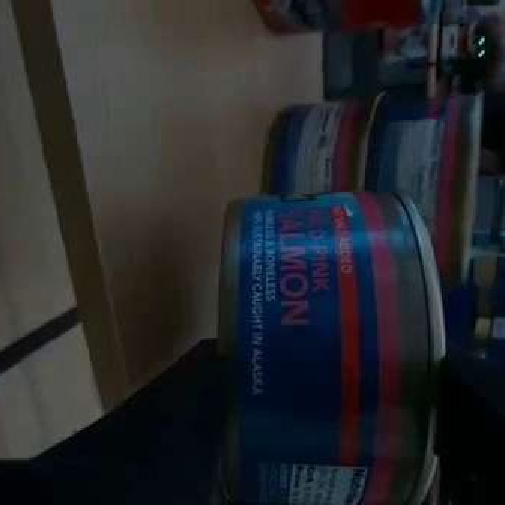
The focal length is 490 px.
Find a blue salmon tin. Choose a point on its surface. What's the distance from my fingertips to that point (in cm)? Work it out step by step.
Where the fingertips would meet: at (320, 357), depth ~ 10.9 cm
Blue salmon tin: at (332, 349), depth ~ 9.2 cm
Ahead = object depth - fingertip depth = 9.2 - 10.9 = -1.7 cm
Right of the fingertips ~ 0.1 cm
Down from the fingertips ~ -0.4 cm
Distance = sqrt(ahead**2 + right**2 + down**2) = sqrt((-1.7)**2 + 0.1**2 + (-0.4)**2) = 1.7 cm
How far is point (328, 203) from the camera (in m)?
0.11
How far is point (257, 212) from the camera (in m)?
0.11
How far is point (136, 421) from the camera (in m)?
0.07
